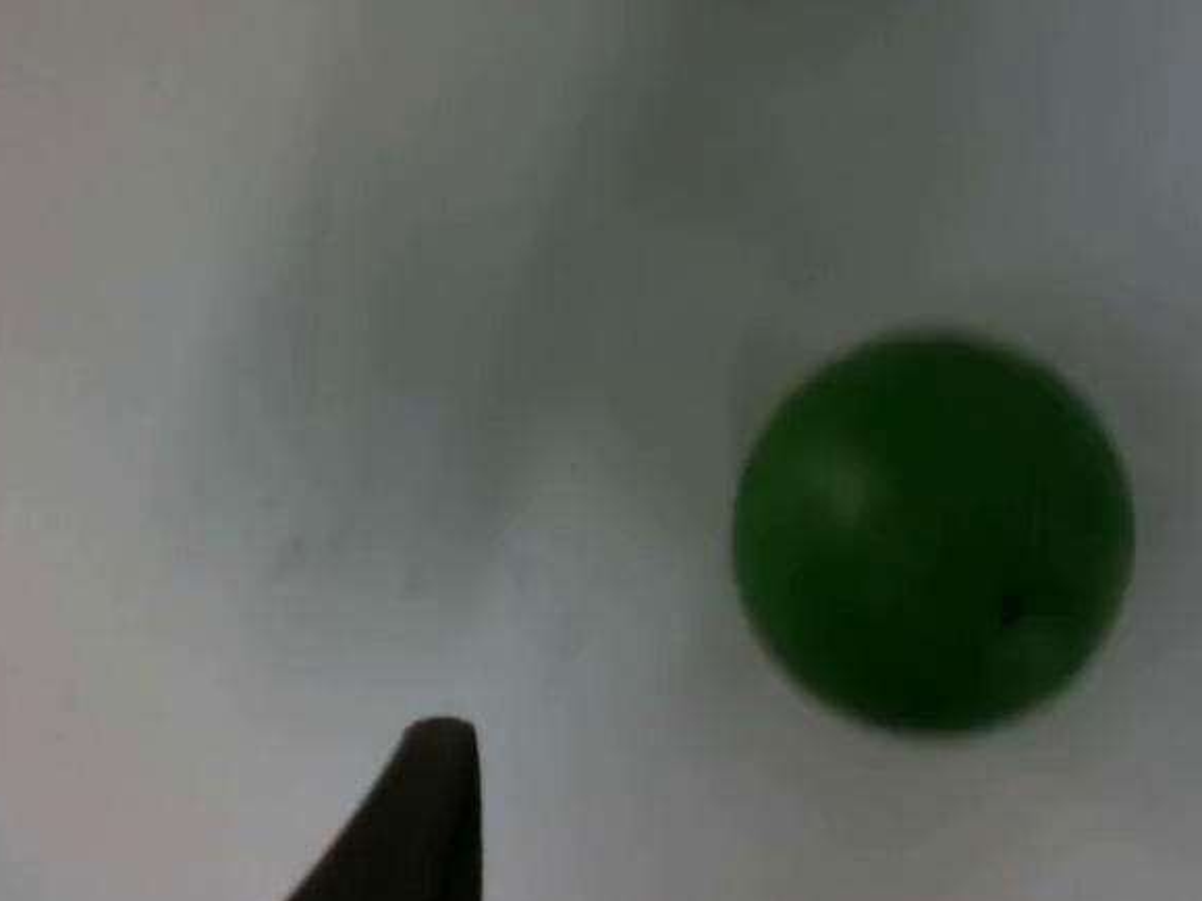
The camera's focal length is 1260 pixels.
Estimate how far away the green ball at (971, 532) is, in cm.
13.9
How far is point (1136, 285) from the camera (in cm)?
16.6
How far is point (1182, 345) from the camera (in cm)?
16.8
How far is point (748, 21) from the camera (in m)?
0.158
